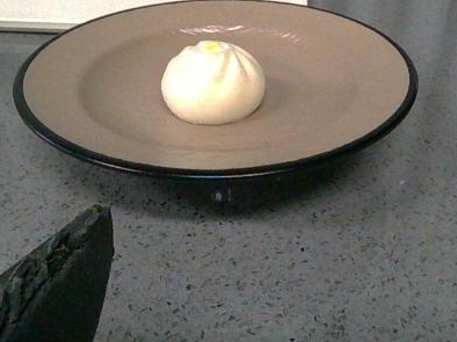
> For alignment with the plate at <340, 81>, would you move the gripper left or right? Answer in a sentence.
Aligning the TCP with the plate at <340, 81> requires a shift to the right.
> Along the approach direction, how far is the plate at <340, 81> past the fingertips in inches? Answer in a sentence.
Along the gripper's pointing direction, the plate at <340, 81> lies ahead of the fingertips by 7 inches.
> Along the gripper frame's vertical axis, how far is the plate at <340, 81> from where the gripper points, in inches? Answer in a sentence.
In the gripper's frame, the vertical correction needed to align with the plate at <340, 81> is 2 inches down.
